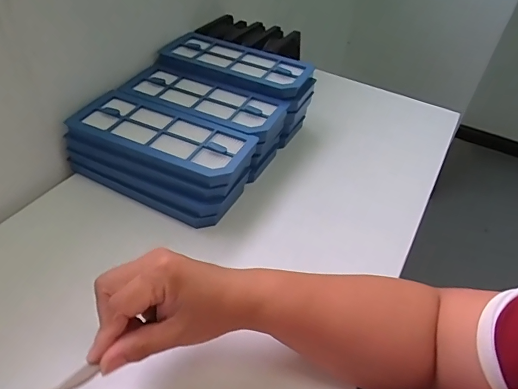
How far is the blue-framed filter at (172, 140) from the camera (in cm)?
47.3
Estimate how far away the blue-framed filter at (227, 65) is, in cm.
57.5
